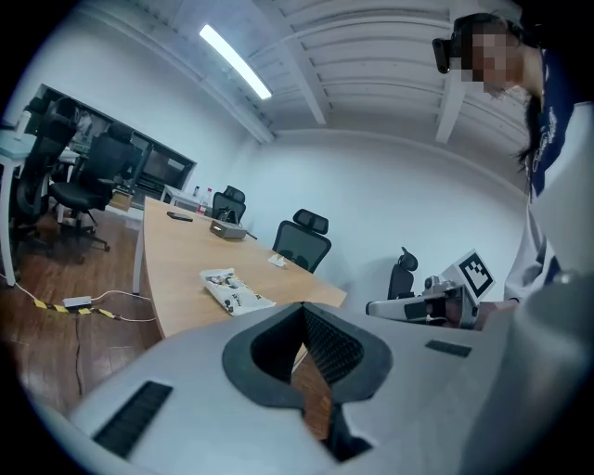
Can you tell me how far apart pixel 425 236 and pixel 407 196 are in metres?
0.505

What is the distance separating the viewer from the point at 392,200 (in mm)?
1457

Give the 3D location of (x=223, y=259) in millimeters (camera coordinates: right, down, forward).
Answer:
(-289, 92, 489)

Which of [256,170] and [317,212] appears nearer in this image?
[317,212]

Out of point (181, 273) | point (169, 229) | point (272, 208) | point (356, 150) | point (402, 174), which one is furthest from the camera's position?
point (272, 208)

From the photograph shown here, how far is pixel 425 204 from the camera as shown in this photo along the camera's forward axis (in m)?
1.278

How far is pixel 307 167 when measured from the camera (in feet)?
6.745

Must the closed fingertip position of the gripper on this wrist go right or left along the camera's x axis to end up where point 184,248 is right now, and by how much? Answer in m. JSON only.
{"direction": "left", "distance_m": 0.400}

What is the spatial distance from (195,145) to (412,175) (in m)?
3.599

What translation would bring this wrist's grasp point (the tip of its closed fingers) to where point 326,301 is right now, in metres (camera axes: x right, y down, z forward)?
(0.102, 0.222, 0.427)

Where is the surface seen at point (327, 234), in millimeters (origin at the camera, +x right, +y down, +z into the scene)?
(350, -10, 1736)

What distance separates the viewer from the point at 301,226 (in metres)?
1.361

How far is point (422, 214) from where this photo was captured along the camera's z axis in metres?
1.281

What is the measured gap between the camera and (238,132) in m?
2.578

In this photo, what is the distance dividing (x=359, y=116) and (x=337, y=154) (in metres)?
0.784

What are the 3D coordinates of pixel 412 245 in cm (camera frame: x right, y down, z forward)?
(124.1, 11.4, 129.0)

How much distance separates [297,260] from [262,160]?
227.5cm

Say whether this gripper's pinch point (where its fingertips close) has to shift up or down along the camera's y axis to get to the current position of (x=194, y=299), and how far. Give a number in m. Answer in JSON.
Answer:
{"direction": "down", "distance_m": 0.077}

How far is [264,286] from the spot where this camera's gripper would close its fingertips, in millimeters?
379

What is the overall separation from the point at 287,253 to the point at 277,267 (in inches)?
23.46

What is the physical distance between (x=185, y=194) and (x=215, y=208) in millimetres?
935

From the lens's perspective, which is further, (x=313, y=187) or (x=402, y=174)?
(x=313, y=187)

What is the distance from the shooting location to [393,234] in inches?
55.15

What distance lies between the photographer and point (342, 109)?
1.806 meters

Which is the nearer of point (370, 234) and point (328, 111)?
point (370, 234)

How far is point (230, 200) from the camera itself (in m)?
1.799

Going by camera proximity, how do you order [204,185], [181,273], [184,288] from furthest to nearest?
[204,185]
[181,273]
[184,288]
